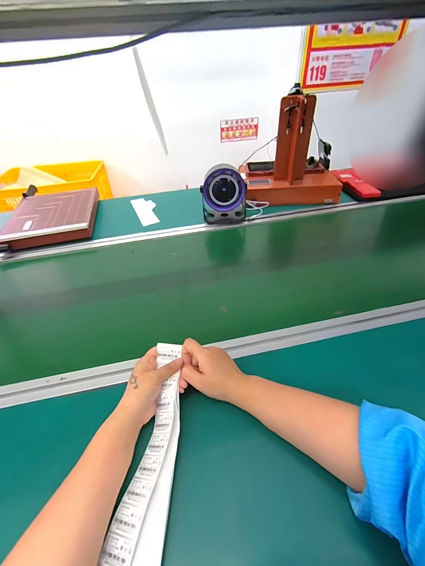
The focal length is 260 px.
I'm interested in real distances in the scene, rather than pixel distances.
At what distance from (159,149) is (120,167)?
0.30 m

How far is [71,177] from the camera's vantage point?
1.81 metres

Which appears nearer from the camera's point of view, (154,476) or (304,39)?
(154,476)

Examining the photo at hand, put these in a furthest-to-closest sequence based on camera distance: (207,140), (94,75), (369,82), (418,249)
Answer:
(207,140) → (94,75) → (369,82) → (418,249)

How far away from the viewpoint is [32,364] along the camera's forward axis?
0.85 metres

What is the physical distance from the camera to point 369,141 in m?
1.64

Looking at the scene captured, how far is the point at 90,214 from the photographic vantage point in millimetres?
805

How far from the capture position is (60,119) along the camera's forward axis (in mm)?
1617

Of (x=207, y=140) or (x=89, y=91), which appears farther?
(x=207, y=140)

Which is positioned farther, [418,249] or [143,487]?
[418,249]

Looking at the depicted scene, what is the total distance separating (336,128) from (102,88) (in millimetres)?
1507

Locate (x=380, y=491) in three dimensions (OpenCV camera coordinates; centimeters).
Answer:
(16.5, 20.5, 25.9)

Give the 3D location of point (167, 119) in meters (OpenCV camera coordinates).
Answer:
(-0.307, -1.115, 1.793)

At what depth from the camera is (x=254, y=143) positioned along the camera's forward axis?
194.2cm

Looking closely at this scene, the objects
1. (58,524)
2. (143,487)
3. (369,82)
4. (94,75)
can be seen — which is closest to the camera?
(58,524)

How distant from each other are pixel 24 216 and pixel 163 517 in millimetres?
852

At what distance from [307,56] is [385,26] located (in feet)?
1.32

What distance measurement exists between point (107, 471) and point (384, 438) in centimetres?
30.4

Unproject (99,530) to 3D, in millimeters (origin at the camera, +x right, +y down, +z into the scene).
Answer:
(-119, 260, 276)

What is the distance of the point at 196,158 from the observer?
196.2 cm

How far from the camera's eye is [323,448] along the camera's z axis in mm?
308

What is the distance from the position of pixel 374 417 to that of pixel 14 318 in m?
0.96

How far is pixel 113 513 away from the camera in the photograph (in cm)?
29.7
